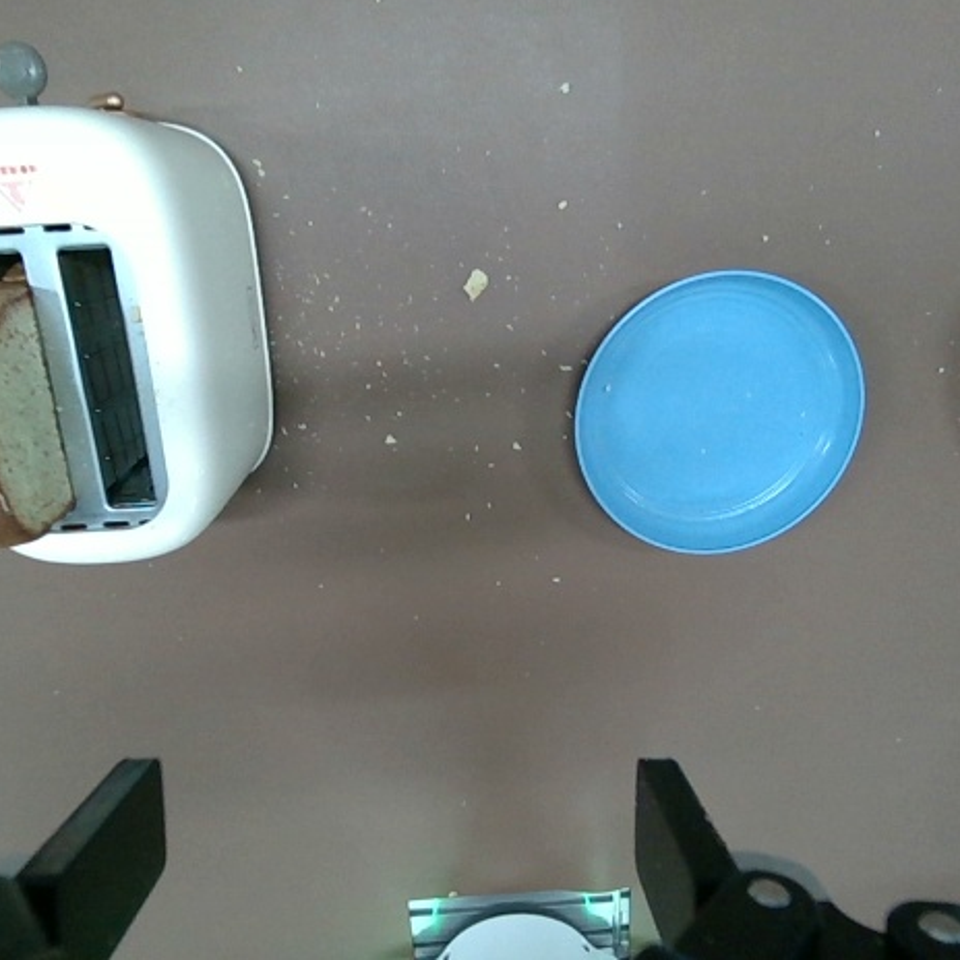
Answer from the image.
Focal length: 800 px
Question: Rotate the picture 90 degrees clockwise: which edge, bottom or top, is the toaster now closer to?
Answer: top

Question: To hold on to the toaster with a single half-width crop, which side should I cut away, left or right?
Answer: right

